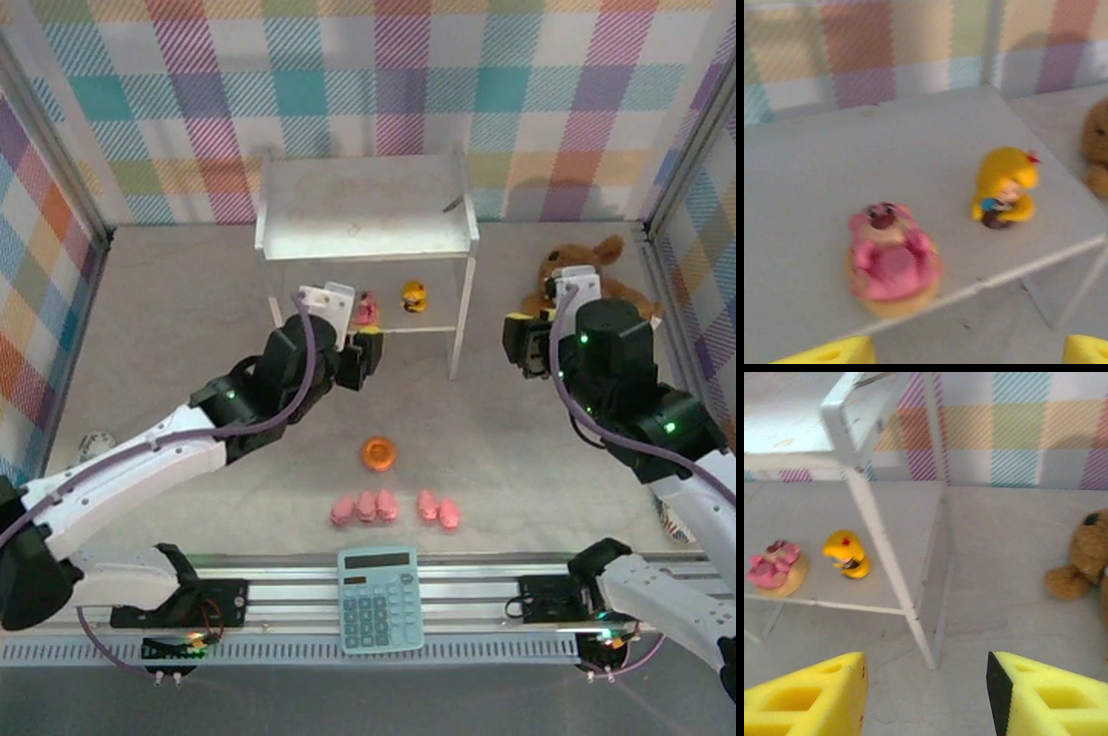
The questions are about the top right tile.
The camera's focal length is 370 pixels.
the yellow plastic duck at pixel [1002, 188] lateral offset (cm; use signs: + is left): -2
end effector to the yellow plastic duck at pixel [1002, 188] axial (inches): 5
